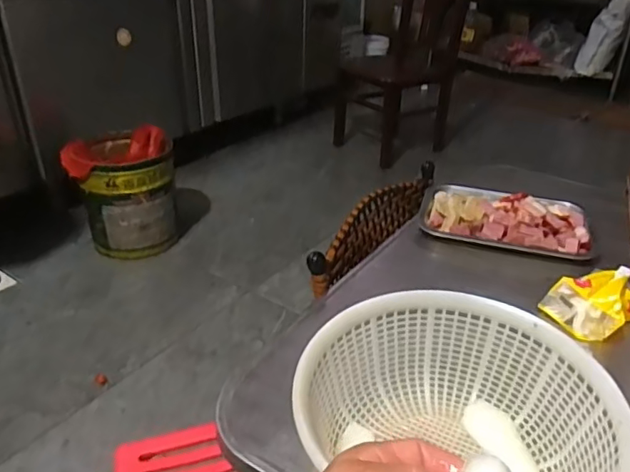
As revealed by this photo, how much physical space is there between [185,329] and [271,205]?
778 mm

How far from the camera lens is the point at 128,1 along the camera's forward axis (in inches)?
79.37

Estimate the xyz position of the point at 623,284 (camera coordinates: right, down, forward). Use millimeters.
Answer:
(354, 56, 596)

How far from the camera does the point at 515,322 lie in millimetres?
478

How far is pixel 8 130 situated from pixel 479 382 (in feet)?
5.458

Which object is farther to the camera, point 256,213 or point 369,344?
point 256,213

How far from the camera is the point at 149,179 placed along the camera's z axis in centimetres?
160.1

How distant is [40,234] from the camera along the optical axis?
190.4 cm

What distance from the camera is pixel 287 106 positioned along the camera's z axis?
104.86 inches

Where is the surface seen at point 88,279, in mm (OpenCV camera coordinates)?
(-669, 128, 1630)

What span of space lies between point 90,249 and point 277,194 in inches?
28.51

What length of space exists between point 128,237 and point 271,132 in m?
1.170

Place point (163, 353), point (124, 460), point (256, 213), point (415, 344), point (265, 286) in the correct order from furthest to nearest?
point (256, 213), point (265, 286), point (163, 353), point (124, 460), point (415, 344)

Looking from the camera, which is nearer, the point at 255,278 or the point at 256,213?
the point at 255,278

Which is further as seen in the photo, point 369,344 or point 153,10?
point 153,10

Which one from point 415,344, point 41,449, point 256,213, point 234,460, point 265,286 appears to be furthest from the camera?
point 256,213

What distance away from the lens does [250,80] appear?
2.623 m

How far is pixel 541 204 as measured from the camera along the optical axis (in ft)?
2.591

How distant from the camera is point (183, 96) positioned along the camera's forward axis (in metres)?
2.165

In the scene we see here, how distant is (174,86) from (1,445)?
4.770 feet

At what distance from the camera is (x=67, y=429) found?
115.3 cm

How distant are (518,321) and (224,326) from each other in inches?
40.89

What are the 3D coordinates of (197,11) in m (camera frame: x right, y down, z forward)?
(-0.437, -0.844, 2.040)
